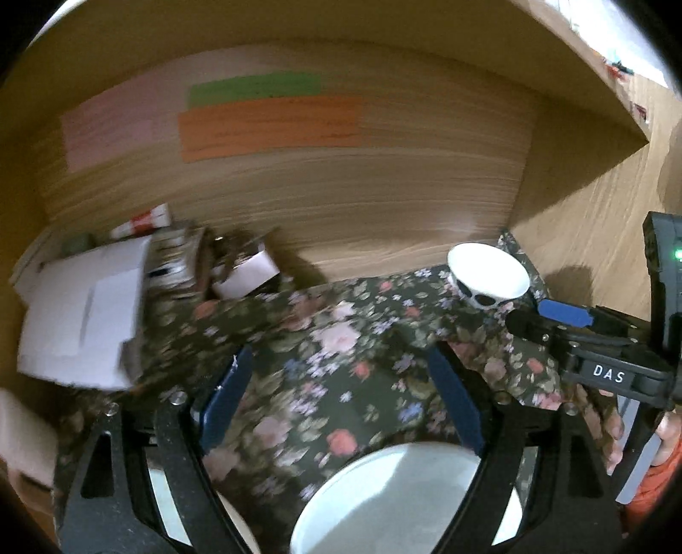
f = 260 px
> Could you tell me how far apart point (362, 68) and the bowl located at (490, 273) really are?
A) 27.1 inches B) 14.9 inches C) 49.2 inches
B
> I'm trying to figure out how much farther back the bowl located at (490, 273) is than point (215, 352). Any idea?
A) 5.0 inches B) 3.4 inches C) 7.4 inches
A
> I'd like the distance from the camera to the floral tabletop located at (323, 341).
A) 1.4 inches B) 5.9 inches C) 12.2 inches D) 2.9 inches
C
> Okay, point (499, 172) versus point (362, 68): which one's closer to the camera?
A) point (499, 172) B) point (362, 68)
B
